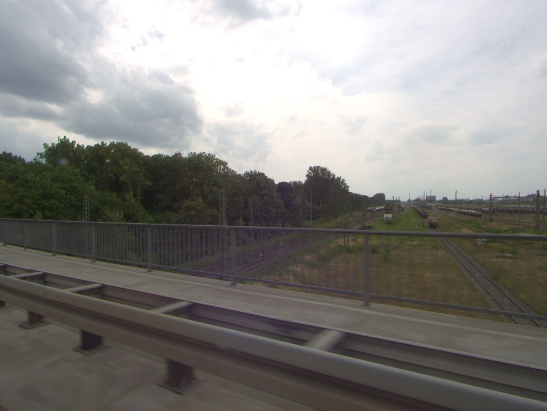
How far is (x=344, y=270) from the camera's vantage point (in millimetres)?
49742

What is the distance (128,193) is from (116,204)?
13.1 metres

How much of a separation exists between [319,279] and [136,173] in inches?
2055

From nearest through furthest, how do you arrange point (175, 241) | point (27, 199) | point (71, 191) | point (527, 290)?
point (175, 241)
point (527, 290)
point (27, 199)
point (71, 191)

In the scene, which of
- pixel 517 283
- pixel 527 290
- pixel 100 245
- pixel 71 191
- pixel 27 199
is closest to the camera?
pixel 100 245

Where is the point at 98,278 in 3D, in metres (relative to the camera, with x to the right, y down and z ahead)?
(-3.43, 1.37, 6.53)

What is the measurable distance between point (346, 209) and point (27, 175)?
5657 cm

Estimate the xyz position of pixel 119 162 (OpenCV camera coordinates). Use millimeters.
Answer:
(-35652, -9478, 77423)

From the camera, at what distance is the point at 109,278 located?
6.54 metres

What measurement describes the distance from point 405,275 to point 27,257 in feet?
146

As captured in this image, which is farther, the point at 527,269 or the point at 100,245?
the point at 527,269

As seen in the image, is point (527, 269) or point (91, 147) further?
point (91, 147)

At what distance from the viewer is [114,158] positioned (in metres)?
77.0

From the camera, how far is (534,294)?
3631cm

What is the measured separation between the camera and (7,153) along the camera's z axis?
66507mm

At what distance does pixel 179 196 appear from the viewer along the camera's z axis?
3067 inches

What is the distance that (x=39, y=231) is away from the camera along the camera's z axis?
10620 millimetres

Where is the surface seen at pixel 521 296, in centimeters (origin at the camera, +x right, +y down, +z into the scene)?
(2633, 928, 3570)

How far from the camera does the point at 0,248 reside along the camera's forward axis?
11.5 meters

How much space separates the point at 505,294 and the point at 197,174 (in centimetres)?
6218

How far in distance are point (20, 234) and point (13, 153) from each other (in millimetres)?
74273

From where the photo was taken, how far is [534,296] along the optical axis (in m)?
35.5

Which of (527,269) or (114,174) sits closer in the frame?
(527,269)
